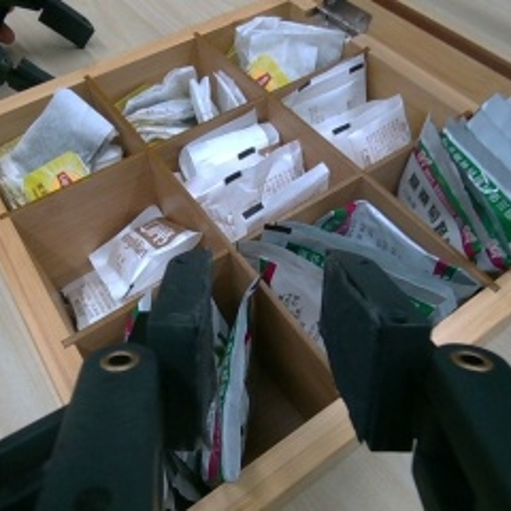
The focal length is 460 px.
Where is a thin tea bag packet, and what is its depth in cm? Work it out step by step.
Position in the image: (128, 260)
Edges: (104, 283), (175, 225)
Size in pixels = √((175 - 104)² + (283 - 225)²) = 92 px
Actual size ≈ 4.2 cm
Distance = focal length × actual size / size in pixels = 460 × 4.2 / 92 = 21.0 cm
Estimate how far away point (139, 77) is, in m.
0.27
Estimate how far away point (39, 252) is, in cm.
22.0
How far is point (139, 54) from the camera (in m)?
0.26
